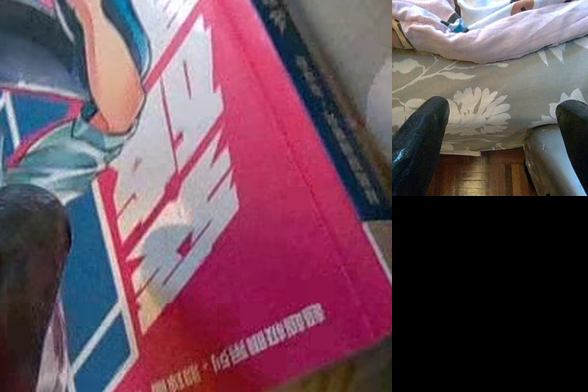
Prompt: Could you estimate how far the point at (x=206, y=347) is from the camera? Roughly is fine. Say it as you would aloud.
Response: Eleven centimetres

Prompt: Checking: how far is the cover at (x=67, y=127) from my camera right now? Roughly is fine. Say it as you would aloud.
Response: Fourteen centimetres

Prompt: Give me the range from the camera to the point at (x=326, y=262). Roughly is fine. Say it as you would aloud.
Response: Nine centimetres

